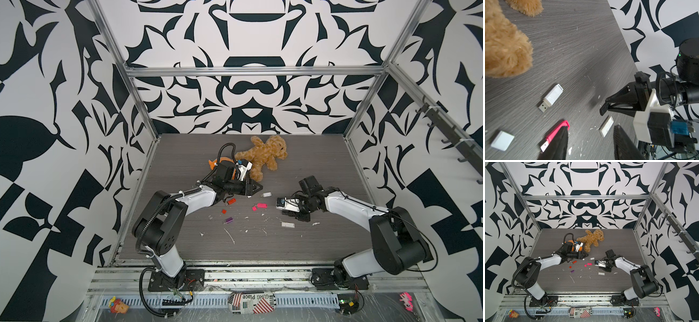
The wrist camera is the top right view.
Question: Does the white cap located at [502, 140] fit in 30mm of space side to side?
Answer: Yes

Question: How far is the white cap located at [502, 140] from me, looking through this camera, in millimetres? Leave out the unit.
Answer: 131

